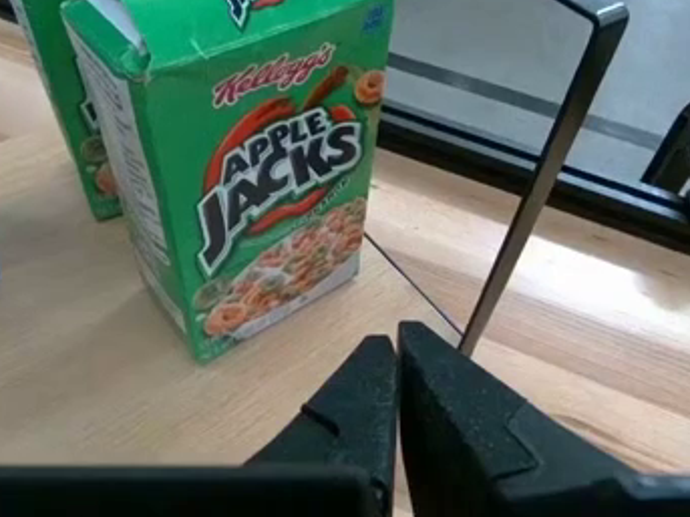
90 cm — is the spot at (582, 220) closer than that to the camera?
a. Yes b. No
a
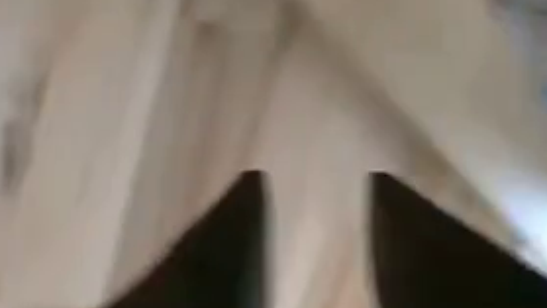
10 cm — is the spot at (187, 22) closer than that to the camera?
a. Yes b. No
b
